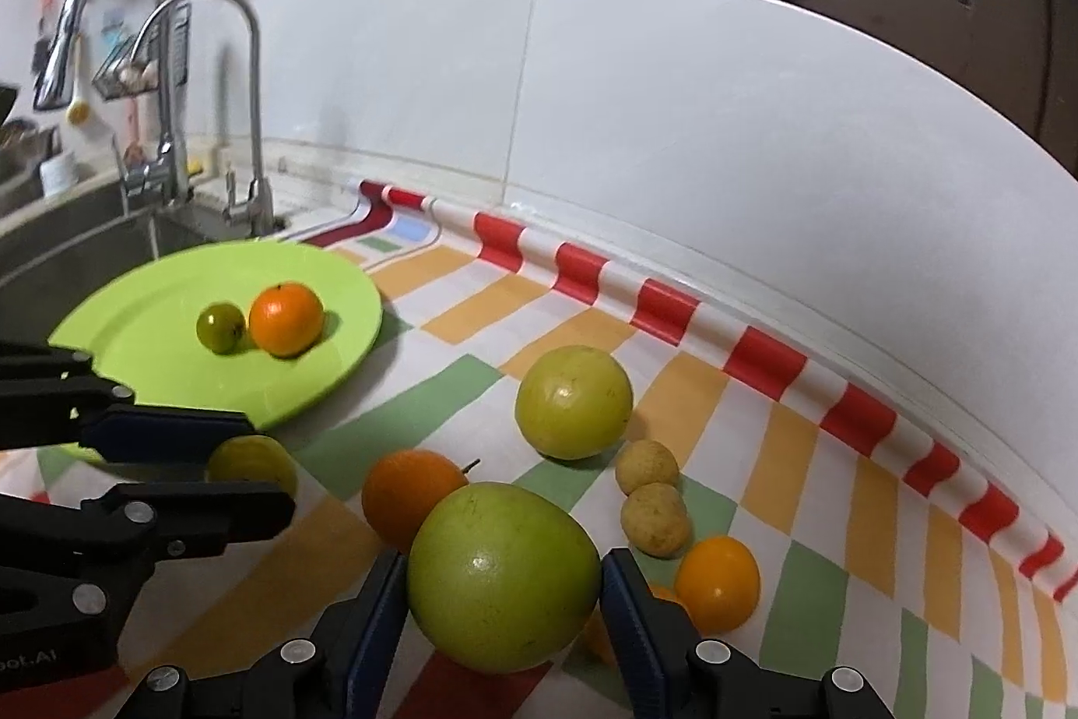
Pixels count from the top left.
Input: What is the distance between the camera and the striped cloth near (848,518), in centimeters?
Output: 20.8 cm
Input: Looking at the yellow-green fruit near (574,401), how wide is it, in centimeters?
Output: 5.1 cm
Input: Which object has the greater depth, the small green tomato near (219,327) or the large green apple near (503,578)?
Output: the small green tomato
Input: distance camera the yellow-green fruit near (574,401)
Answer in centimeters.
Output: 18.9 cm
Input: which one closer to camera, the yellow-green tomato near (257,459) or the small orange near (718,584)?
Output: the yellow-green tomato
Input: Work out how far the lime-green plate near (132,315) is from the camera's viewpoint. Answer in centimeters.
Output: 23.9 cm
